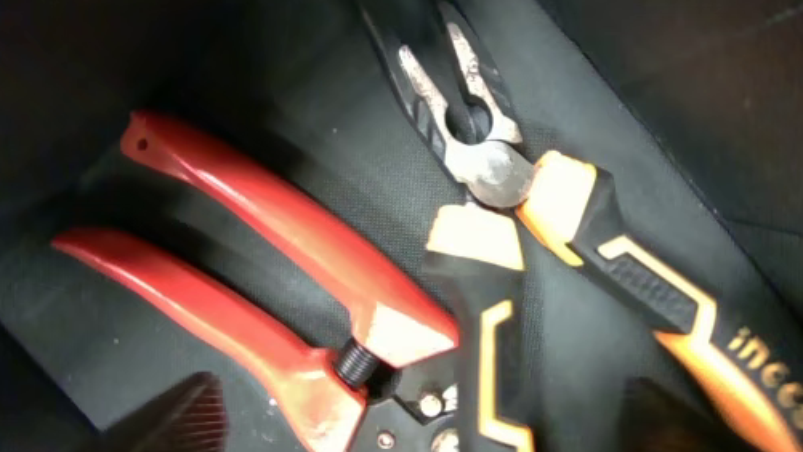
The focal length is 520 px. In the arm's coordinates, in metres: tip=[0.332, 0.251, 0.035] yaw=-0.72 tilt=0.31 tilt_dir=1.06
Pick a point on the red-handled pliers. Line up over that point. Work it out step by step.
Red-handled pliers: pixel (393, 433)
Going straight down, the gripper lands at: (431, 343)
Error right in the image ≈ -0.009 m
Error up in the image ≈ -0.024 m
Image right, in the arm's axes = (cos(yaw), sin(yaw)) = (cos(-0.72), sin(-0.72)) = (0.752, -0.659)
Image up, in the arm's axes = (-sin(yaw), cos(yaw)) = (0.659, 0.752)
Move = error right * image right + error up * image up = -0.009 * (0.752, -0.659) + (-0.024) * (0.659, 0.752) = (-0.023, -0.012) m
New position = tip + move = (0.332, 0.251) + (-0.023, -0.012) = (0.309, 0.239) m
Distance to move = sqrt((-0.023)^2 + (-0.012)^2) = 0.026 m
Lined up already (within 0.02 m)? 0.026 >= 0.02, so no
